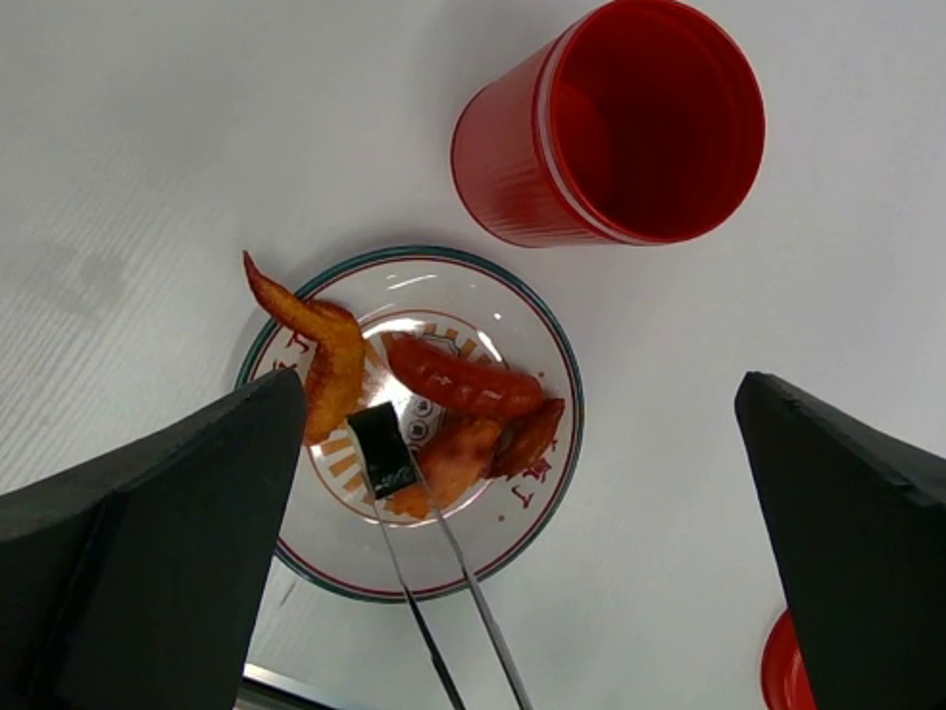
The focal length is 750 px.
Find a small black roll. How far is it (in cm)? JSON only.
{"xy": [381, 451], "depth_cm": 41.5}
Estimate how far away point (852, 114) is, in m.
0.55
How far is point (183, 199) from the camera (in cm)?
39.0
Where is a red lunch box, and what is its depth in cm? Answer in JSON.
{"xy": [620, 120], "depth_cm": 44.3}
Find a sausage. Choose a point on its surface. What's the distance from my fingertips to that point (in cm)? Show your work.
Where the fingertips would meet: pixel (525, 389), depth ~ 14.9 cm
Sausage: pixel (466, 381), depth ~ 41.9 cm
Ahead = object depth - fingertip depth = 41.9 - 14.9 = 27.0 cm
Right of the fingertips ~ -3.7 cm
Down from the fingertips ~ 3.1 cm
Straight-line distance = sqrt(ahead**2 + right**2 + down**2) = sqrt(27.0**2 + (-3.7)**2 + 3.1**2) = 27.4 cm
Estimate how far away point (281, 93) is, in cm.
40.5
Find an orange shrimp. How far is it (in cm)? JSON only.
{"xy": [341, 351], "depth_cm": 39.3}
